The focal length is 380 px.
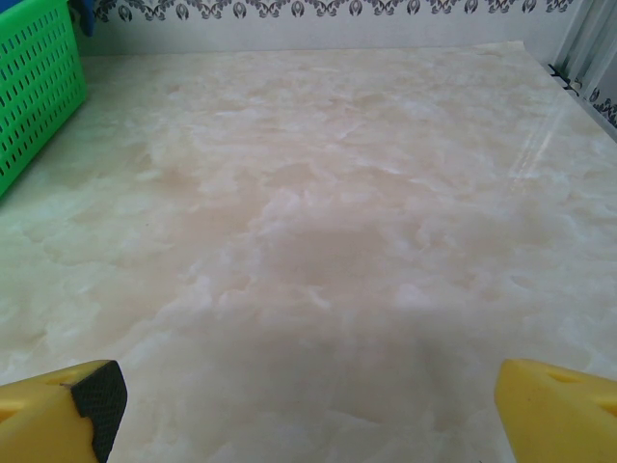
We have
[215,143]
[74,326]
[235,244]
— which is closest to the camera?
[74,326]

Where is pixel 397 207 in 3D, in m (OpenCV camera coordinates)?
(0.058, -0.018, 0.247)

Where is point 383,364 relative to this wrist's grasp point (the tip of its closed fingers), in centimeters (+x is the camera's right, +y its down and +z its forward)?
(3.4, 2.5, 8.4)

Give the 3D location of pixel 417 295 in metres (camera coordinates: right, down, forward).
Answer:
(0.058, 0.032, 0.203)

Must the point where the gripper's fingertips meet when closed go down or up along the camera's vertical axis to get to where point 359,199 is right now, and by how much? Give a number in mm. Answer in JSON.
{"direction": "up", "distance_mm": 60}

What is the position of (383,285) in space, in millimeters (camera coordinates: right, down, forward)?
(41, 27, 207)

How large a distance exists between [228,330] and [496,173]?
0.696 ft

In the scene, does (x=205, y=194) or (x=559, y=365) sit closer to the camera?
(x=559, y=365)

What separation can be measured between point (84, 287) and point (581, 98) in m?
0.518

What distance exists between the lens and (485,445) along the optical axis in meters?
0.154

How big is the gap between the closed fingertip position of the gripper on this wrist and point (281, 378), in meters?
0.087

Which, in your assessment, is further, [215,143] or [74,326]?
[215,143]

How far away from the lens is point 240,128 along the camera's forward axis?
314mm

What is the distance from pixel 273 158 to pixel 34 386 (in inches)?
8.98

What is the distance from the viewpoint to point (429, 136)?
30.1 centimetres

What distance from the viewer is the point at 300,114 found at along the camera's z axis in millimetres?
327

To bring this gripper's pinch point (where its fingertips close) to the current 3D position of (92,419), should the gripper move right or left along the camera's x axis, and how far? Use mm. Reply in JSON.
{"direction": "left", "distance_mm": 48}

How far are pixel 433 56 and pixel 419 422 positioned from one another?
37.2 centimetres

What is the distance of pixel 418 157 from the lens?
283 mm

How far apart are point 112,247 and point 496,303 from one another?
0.727 feet

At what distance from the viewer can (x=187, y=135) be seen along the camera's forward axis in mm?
309

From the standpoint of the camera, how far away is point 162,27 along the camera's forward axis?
0.398 m

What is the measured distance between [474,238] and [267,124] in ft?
0.612

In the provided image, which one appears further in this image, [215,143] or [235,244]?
[215,143]

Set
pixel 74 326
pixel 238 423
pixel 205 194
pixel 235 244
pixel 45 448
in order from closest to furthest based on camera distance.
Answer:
pixel 45 448 → pixel 238 423 → pixel 74 326 → pixel 235 244 → pixel 205 194

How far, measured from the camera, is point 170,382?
0.173 m

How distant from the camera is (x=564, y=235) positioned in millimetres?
228
